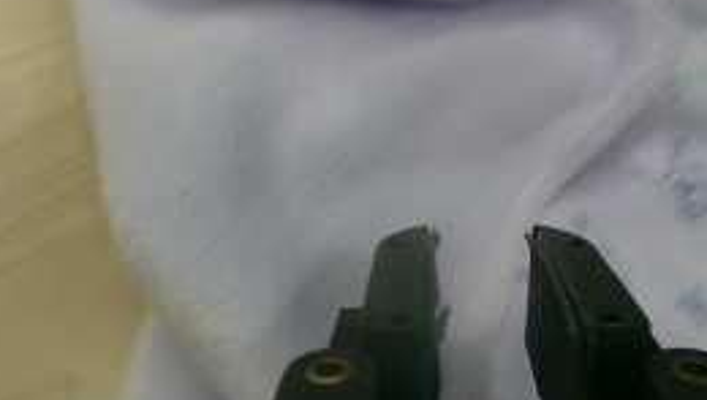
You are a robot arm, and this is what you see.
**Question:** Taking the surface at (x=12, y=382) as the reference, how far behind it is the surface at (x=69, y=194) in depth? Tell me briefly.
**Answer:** It's 1.0 inches farther away.

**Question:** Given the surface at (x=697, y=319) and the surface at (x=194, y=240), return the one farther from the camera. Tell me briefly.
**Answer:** Farther: the surface at (x=697, y=319)

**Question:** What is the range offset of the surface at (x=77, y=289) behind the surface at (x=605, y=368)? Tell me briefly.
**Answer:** Just about 2.1 inches.

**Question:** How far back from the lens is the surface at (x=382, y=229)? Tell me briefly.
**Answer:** It's roughly 5.0 inches from the lens.

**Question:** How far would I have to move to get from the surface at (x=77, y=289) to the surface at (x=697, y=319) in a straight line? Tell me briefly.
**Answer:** roughly 5.5 inches

